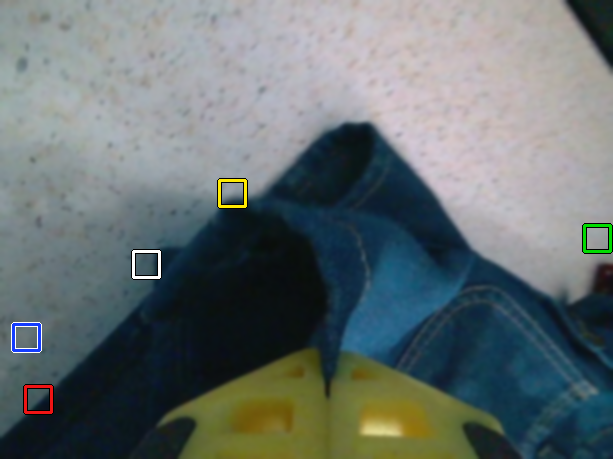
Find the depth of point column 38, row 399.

17 centimeters.

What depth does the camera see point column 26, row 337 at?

16 centimeters.

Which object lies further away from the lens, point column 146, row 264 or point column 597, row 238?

Point column 597, row 238.

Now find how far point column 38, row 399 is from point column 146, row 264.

6 centimeters.

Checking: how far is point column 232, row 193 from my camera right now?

20 centimeters.

